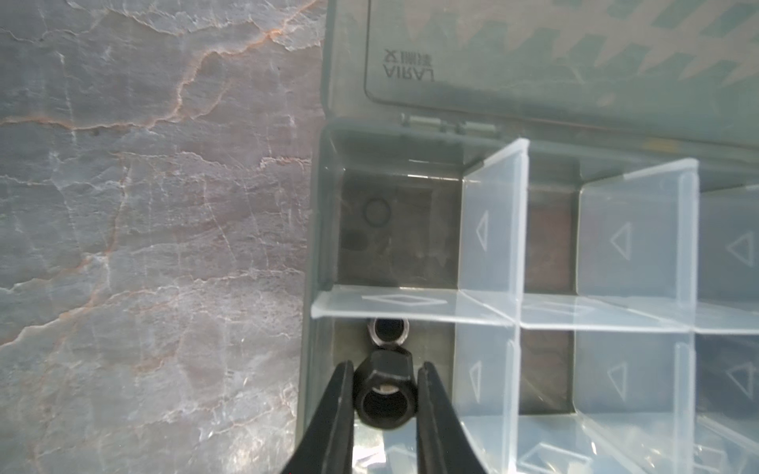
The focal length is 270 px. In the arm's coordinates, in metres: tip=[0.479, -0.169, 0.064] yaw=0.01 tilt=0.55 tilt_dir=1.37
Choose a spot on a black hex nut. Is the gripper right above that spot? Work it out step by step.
Black hex nut: pixel (384, 394)
Spot straight below the gripper: (382, 381)
Error right in the image ~ -0.001 m
Error up in the image ~ 0.000 m
Image right, in the arm's axes = (cos(yaw), sin(yaw)) = (cos(0.01), sin(0.01)) = (1.000, 0.010)
Image up, in the arm's axes = (-sin(yaw), cos(yaw)) = (-0.010, 1.000)
Move = error right * image right + error up * image up = -0.001 * (1.000, 0.010) + 0.000 * (-0.010, 1.000) = (-0.001, 0.000) m
New position = tip + move = (0.479, -0.169) + (-0.001, 0.000) = (0.478, -0.169) m
Length of the move = sqrt((-0.001)**2 + 0.000**2) = 0.001 m
Lined up (within 0.02 m)? 0.001 < 0.02, so yes
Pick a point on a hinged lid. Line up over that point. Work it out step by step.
Hinged lid: pixel (534, 62)
Spot straight below the gripper: (382, 381)
Error right in the image ~ 0.099 m
Error up in the image ~ 0.149 m
Image right, in the arm's axes = (cos(yaw), sin(yaw)) = (cos(0.01), sin(0.01)) = (1.000, 0.010)
Image up, in the arm's axes = (-sin(yaw), cos(yaw)) = (-0.010, 1.000)
Move = error right * image right + error up * image up = 0.099 * (1.000, 0.010) + 0.149 * (-0.010, 1.000) = (0.098, 0.150) m
New position = tip + move = (0.479, -0.169) + (0.098, 0.150) = (0.577, -0.019) m
Length of the move = sqrt(0.098**2 + 0.150**2) = 0.179 m
Lined up to begin with (within 0.02 m)? 0.179 >= 0.02, so no
